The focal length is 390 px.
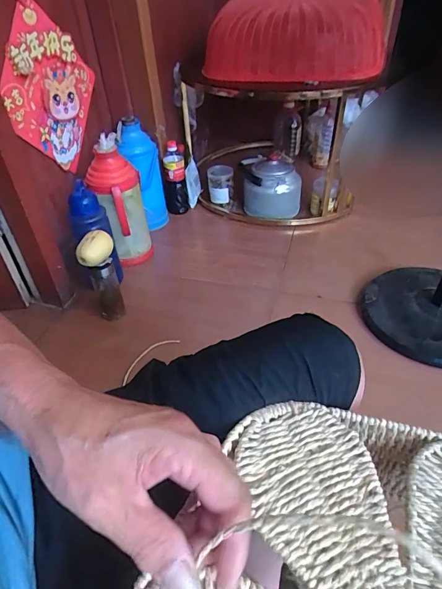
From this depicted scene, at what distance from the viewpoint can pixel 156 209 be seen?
53.25 inches

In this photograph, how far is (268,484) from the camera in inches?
11.83

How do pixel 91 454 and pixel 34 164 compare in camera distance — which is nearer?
pixel 91 454

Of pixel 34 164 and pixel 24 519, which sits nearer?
pixel 24 519

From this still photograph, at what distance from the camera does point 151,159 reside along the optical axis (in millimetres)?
1286

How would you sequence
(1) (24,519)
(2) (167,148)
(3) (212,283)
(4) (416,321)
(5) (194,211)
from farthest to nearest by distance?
(5) (194,211)
(2) (167,148)
(3) (212,283)
(4) (416,321)
(1) (24,519)

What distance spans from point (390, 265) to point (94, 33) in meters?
1.074

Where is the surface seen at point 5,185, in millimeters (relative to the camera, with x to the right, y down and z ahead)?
(-491, -248, 894)

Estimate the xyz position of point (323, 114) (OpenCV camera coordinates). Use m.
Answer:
(0.447, -0.787, 1.711)

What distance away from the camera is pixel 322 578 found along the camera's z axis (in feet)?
0.834

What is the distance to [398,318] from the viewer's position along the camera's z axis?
1009mm

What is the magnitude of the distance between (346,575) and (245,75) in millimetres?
1244

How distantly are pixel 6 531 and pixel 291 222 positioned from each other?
1.280 m

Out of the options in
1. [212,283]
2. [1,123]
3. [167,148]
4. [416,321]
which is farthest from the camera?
[167,148]

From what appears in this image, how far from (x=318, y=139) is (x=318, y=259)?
811mm

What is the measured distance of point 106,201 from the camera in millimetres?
1109

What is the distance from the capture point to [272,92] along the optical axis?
3.944ft

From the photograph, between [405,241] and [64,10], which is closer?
[64,10]

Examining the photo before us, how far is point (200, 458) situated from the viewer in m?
0.225

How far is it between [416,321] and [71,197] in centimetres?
94.5

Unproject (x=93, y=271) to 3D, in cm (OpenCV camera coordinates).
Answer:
(-31.6, -5.8, 97.5)

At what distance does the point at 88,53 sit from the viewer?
110.8 cm

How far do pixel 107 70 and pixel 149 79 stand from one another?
0.397 ft
